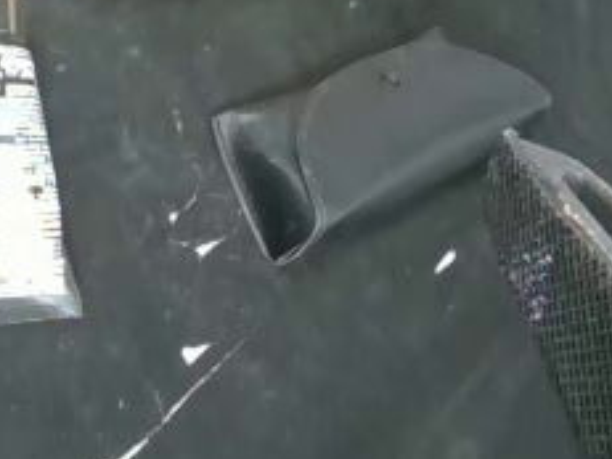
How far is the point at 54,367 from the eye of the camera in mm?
301

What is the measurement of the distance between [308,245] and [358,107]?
67mm

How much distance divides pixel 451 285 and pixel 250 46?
0.146 meters

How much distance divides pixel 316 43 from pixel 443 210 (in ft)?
0.334

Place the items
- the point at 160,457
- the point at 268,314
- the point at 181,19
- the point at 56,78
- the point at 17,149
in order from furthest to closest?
the point at 181,19, the point at 268,314, the point at 56,78, the point at 160,457, the point at 17,149

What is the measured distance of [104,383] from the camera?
1.019 feet

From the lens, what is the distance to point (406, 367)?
395 mm

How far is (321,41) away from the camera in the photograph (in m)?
0.434

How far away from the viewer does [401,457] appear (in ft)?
1.235

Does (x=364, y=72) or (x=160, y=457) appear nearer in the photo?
(x=160, y=457)

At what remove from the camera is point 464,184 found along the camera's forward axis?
1.500 ft

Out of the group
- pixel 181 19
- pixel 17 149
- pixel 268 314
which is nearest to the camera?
pixel 17 149

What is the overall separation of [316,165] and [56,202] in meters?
0.123

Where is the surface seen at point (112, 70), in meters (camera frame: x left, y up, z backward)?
(0.082, 0.068, -0.358)

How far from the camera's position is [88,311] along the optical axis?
316 mm

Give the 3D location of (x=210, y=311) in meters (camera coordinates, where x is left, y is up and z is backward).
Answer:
(0.039, -0.033, -0.347)

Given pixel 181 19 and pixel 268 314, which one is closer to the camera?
pixel 268 314

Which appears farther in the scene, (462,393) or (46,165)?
(462,393)

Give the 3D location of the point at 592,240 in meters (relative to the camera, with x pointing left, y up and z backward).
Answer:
(-0.032, -0.001, -0.110)

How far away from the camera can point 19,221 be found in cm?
29.4

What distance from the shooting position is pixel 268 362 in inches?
13.96

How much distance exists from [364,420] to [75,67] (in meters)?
0.190

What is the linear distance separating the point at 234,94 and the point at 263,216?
5.9 centimetres
